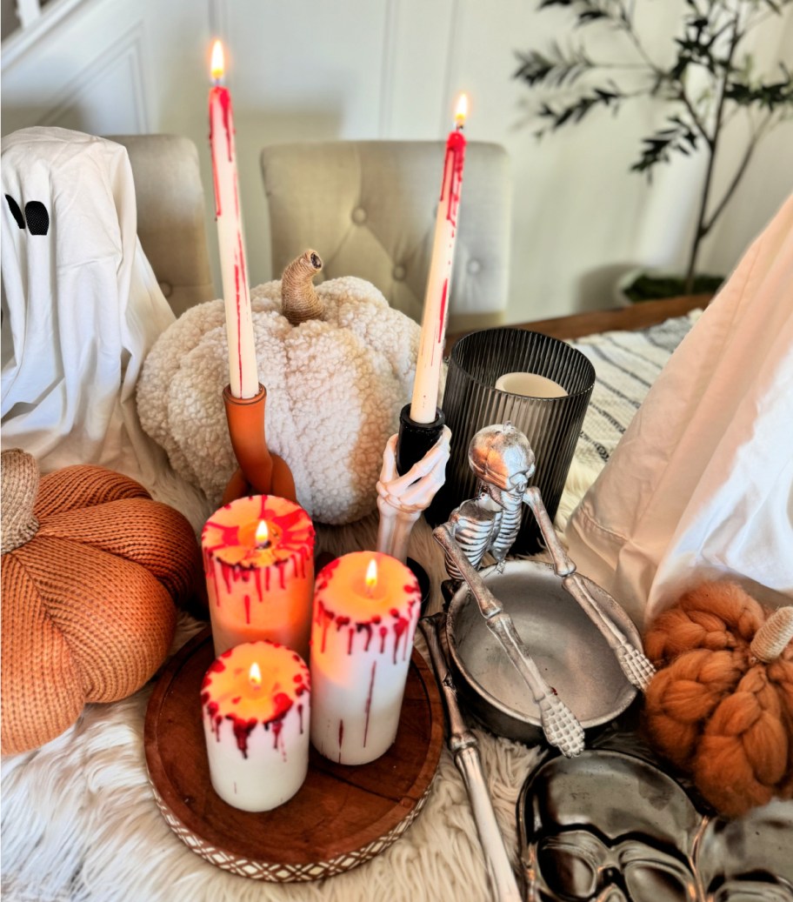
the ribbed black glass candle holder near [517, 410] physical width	14.9cm
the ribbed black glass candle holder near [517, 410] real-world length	23.8cm
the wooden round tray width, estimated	23.5cm
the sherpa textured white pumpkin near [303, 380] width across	28.9cm
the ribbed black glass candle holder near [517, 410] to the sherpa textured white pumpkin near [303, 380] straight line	22.0cm
